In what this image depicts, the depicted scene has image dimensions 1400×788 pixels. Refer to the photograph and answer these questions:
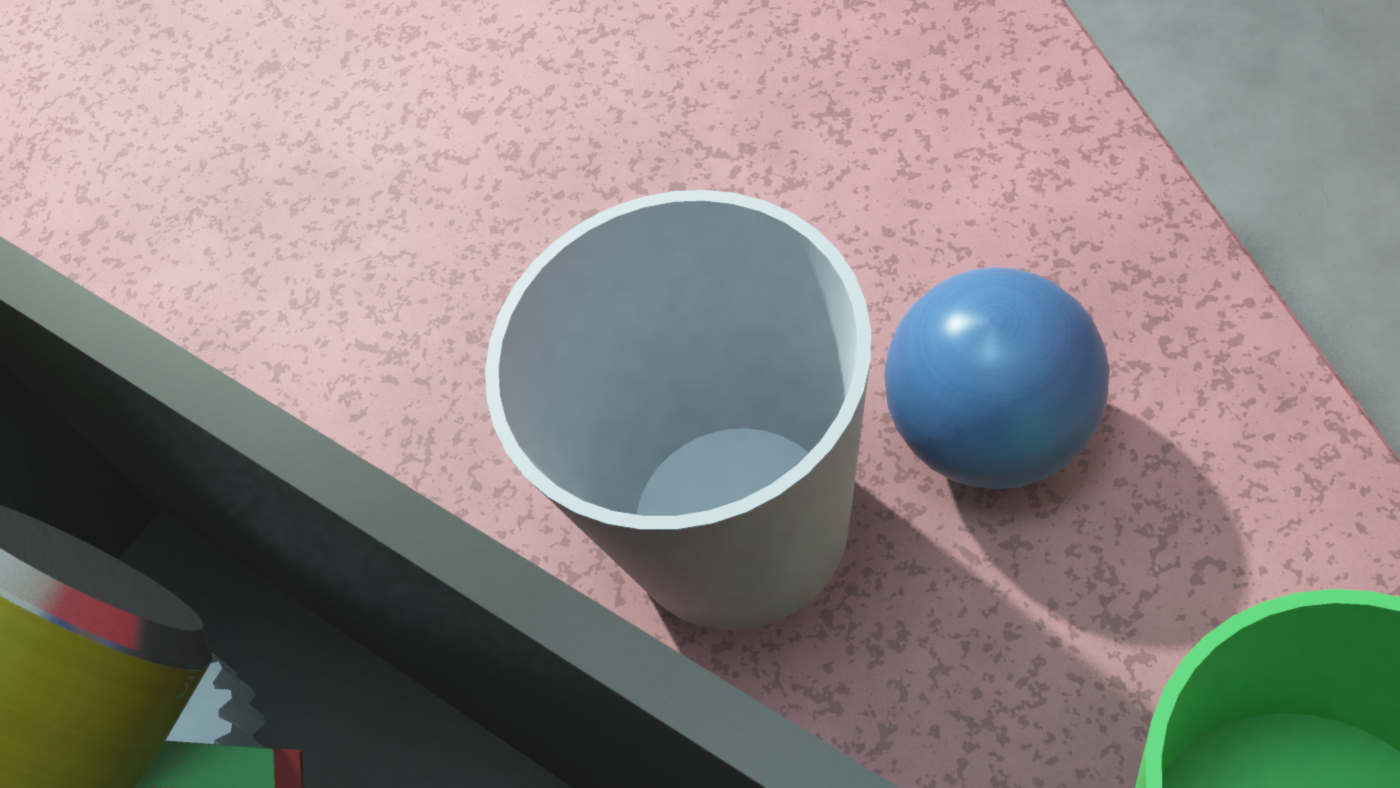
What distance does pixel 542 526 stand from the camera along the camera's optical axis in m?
0.447

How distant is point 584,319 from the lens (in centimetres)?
39.3

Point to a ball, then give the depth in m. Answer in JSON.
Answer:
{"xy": [996, 378], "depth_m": 0.386}

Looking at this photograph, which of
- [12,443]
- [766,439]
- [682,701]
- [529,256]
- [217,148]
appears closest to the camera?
[682,701]

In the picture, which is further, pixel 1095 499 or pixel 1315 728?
pixel 1095 499

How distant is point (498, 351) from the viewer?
0.364m

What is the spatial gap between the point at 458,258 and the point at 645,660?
0.276 metres

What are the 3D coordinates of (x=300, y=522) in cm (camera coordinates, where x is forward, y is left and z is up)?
(30.0, 7.4, -2.4)

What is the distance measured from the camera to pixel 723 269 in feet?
1.291

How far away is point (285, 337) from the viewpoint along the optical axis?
1.618 feet

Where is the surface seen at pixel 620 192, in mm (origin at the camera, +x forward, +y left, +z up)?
(499, 25, 62)

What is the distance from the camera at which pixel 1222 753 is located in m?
0.383

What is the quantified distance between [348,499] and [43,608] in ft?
0.162

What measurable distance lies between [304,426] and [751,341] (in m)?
0.164

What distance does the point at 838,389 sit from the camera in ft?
1.286

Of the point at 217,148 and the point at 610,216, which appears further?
the point at 217,148

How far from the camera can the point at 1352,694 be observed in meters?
0.365

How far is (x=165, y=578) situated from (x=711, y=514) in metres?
0.197
